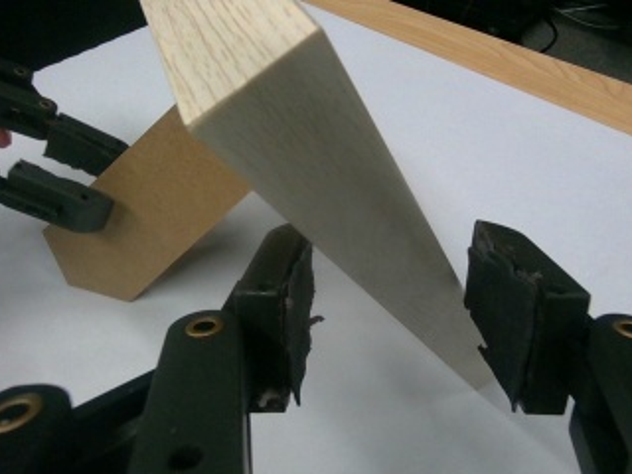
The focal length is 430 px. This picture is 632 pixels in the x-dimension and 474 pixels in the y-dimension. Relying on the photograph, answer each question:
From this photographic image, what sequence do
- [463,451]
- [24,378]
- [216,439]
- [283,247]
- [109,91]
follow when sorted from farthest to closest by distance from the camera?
1. [109,91]
2. [24,378]
3. [463,451]
4. [283,247]
5. [216,439]

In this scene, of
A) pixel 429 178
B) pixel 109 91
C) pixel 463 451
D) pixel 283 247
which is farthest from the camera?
pixel 109 91

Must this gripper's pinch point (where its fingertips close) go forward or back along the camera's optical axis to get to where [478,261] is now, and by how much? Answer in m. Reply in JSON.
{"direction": "back", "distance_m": 0.022}

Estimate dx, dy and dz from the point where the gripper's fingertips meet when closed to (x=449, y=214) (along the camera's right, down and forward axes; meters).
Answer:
(0.070, -0.021, 0.163)

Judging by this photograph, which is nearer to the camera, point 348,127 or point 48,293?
point 348,127

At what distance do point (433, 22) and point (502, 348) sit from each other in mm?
479

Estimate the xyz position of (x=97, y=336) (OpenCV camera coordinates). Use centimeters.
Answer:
(-12.1, 5.6, 24.9)

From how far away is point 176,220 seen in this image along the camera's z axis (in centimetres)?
20.7

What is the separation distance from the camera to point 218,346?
0.213 ft

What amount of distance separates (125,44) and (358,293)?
0.39m

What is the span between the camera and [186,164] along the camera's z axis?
0.19 metres

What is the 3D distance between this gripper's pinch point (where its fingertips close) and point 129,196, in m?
0.15

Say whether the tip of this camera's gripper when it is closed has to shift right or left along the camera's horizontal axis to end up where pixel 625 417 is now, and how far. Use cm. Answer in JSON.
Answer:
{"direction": "right", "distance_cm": 2.0}

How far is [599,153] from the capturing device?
29.3 centimetres

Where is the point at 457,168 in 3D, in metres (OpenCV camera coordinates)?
(0.101, -0.049, 0.299)

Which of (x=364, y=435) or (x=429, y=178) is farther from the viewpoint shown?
(x=429, y=178)

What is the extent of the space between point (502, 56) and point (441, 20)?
9.4 cm

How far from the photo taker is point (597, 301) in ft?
0.73

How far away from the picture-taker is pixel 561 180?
0.28m

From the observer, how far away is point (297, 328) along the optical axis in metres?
0.08

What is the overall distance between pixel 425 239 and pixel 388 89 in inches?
12.37

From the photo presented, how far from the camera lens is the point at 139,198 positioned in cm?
21.0

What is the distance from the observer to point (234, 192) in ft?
0.61

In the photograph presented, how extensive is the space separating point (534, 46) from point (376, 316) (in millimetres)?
1644

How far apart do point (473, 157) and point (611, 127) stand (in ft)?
0.45

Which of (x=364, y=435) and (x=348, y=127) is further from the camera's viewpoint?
(x=364, y=435)

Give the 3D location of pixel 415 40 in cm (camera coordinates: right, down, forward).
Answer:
(10.7, -20.9, 44.8)
